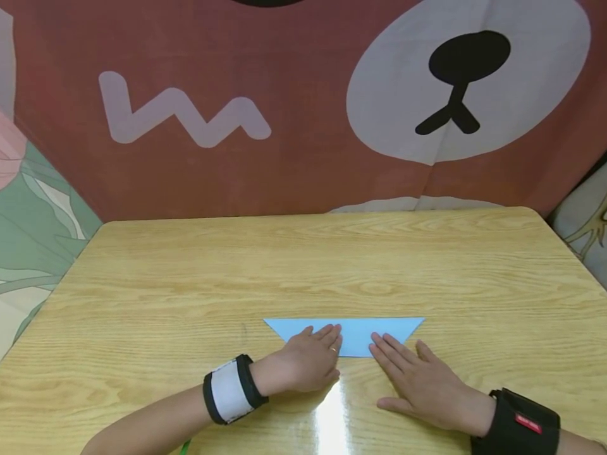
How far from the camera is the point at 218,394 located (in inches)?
12.48

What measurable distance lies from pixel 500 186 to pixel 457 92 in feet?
0.857

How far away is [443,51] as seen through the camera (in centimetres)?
41.7

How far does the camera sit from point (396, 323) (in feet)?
1.601

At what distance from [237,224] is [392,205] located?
0.351 m

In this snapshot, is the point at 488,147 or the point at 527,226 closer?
the point at 488,147

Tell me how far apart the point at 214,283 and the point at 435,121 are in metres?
0.502

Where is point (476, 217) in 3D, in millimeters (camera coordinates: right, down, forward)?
(379, -25, 663)

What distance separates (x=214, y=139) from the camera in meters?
0.526

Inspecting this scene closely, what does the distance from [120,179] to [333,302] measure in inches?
20.58

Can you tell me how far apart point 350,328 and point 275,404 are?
0.541ft

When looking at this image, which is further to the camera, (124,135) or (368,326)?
(124,135)

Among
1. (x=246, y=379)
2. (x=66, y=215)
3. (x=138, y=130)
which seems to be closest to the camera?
(x=246, y=379)

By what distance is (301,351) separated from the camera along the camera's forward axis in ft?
1.219

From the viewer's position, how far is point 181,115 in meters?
0.499

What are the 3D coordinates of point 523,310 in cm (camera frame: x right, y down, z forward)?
(35.9, 15.1, 49.7)

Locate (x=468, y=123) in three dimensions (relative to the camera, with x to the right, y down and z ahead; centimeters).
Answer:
(27.2, -19.1, 49.9)

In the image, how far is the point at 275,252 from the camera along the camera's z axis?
61.8 centimetres

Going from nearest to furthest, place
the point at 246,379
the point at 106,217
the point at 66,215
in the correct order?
the point at 246,379 → the point at 66,215 → the point at 106,217

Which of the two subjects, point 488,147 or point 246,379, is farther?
point 488,147

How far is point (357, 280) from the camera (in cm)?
55.7

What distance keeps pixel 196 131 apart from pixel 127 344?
41.6cm

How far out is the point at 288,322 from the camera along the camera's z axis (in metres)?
0.496
